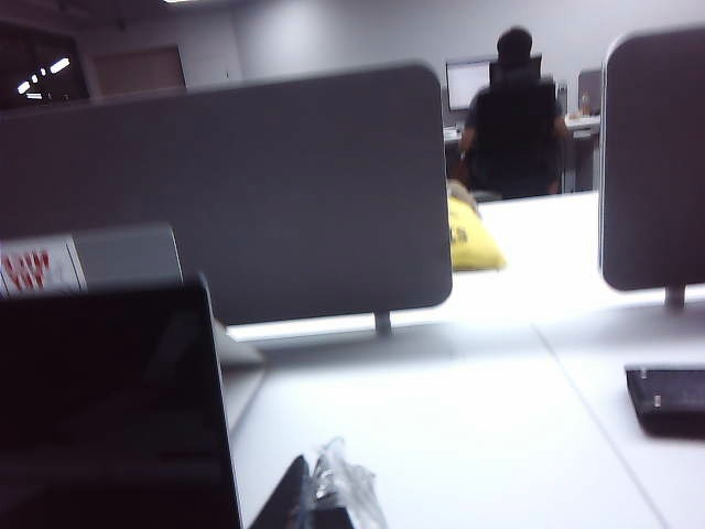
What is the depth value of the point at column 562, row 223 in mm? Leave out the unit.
1171

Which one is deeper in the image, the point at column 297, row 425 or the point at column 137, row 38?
point at column 137, row 38

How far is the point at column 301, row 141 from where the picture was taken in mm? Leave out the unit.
640

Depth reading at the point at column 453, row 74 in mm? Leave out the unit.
3795

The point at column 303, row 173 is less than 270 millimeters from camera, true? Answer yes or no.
No

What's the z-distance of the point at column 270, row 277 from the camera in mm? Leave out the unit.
705

